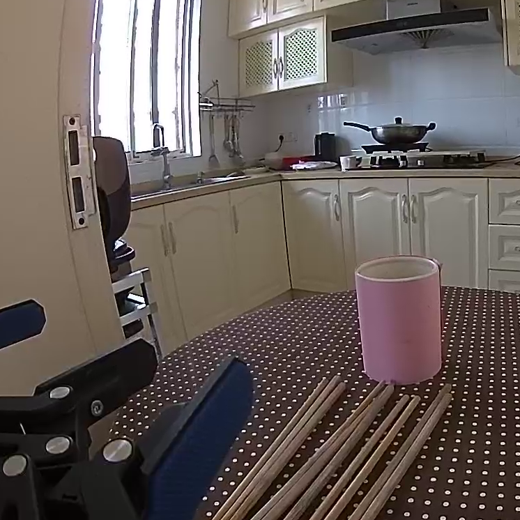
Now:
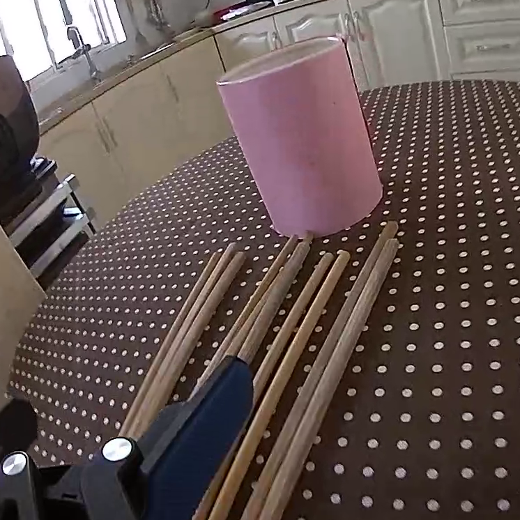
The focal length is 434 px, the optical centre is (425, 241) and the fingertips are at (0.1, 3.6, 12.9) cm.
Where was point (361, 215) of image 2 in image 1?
[427, 377]
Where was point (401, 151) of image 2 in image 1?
[456, 339]
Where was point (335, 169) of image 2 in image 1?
[419, 347]
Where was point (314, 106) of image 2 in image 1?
[416, 307]
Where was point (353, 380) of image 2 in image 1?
[416, 473]
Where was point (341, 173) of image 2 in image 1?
[422, 350]
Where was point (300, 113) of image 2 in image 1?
[406, 309]
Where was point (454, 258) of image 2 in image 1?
[488, 413]
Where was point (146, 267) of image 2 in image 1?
[258, 375]
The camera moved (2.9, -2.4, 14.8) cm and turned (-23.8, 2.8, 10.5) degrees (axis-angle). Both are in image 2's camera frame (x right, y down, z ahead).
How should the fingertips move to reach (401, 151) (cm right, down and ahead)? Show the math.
Match in image 1: (456, 339)
Lens distortion: small
Without the rotation = (456, 339) rotated by (23.8, -2.8, -10.5) degrees = (435, 152)
Disparity in x = 435 - 401 = 34 px
Pixels from centre = 435 - 425 = 10 px
Depth = (focal length · move right - pixels from centre · move ahead) / disparity = (434 · 2.9 - 10 · 14.8) / 34 = (1258.6 - 148) / 34 = 1110.6 / 34 = 32.7 cm
Right of the camera = (x - centre x) · depth / focal length = (401 - 425) · 32.7 / 434 = -1.8 cm
Down from the camera = (y - centre y) · depth / focal length = (151 - 241) · 32.7 / 434 = -6.8 cm
Offset = (right, down, depth) - fingertips = (-1.8, -6.8, 32.7) - (0.1, 3.6, 12.9) = (-1.9, -10.4, 19.8) cm
Between the fingers? no
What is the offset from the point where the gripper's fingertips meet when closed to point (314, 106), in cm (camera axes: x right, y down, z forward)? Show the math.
Match in image 1: (416, 307)
Lens distortion: too large to triangulate
Depth ≈ 21.6 cm
Right of the camera ≈ -5.9 cm
Down from the camera ≈ -7.1 cm
Offset = (right, down, depth) - fingertips = (-5.9, -7.1, 21.6) - (0.1, 3.6, 12.9) = (-6.0, -10.7, 8.7) cm
Between the fingers? no
